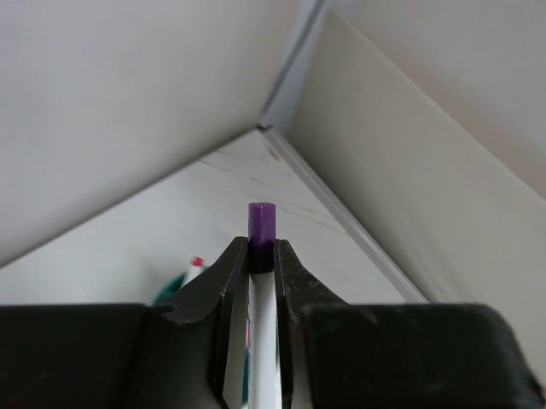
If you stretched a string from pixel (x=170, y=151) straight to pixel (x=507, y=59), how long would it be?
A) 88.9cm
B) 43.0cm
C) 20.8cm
B) 43.0cm
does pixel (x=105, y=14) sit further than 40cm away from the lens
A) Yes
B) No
B) No
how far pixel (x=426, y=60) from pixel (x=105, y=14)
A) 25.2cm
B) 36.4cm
B) 36.4cm
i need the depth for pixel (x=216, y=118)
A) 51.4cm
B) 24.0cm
A) 51.4cm
